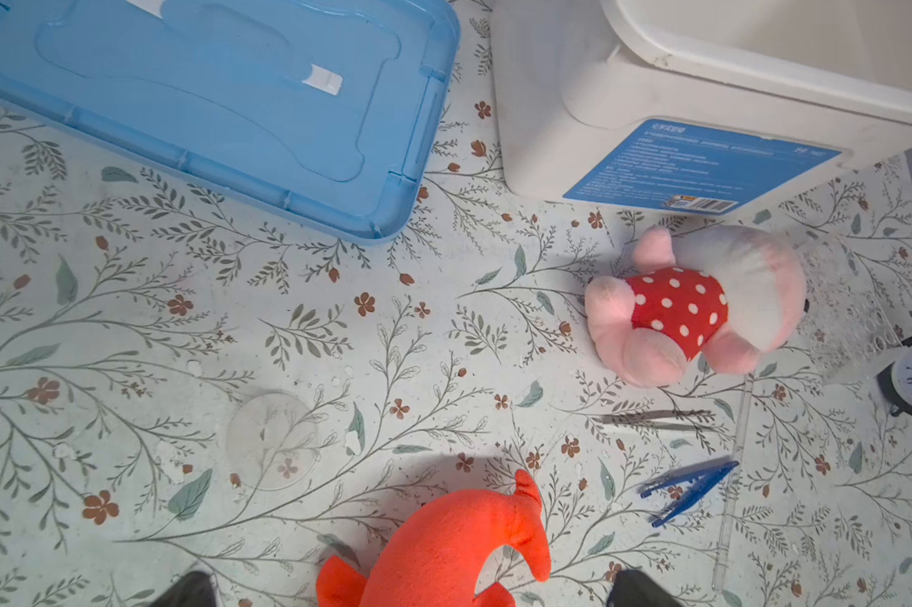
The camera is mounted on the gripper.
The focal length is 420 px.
- In this photo, is the gripper on the left or the right side of the white bin at pixel (702,99)? Format: JSON
- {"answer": "left"}
- Determine whether a 0.6 m forward translation of the gripper moves the fingertips beyond the point level with the white bin at pixel (702,99). Format: JSON
- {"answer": true}
